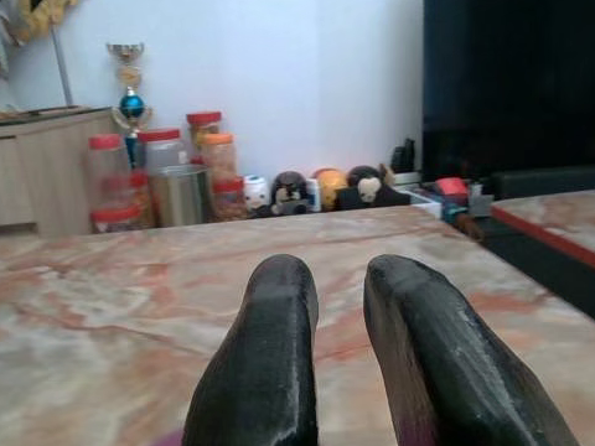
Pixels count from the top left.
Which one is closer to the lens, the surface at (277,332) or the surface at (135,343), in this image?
surface at (277,332)
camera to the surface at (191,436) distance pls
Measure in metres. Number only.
0.059
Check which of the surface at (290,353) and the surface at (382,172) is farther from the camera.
surface at (382,172)
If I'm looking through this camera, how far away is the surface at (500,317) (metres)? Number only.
0.399
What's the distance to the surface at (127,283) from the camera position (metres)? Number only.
0.529
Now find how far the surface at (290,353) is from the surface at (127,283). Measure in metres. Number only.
0.501
